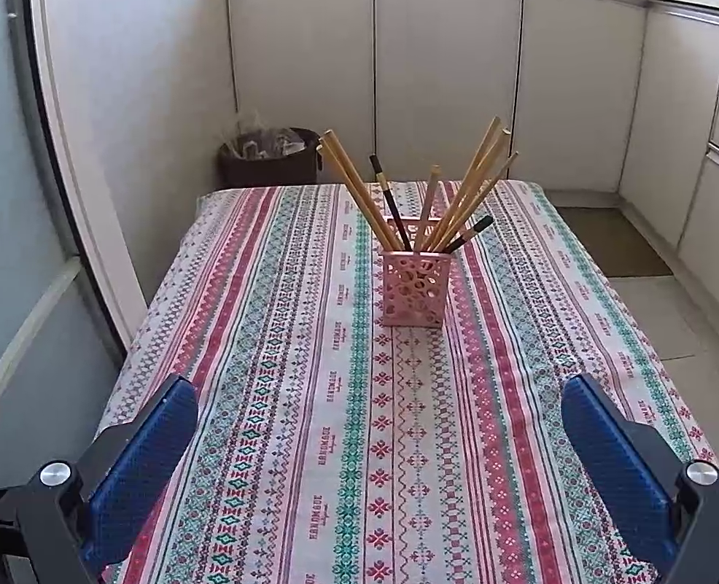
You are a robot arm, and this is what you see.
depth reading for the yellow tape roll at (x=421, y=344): no yellow tape roll in this image
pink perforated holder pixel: (x=413, y=287)
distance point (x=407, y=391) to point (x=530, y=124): 105 cm
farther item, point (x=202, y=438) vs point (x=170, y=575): point (x=202, y=438)
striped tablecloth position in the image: (x=368, y=435)
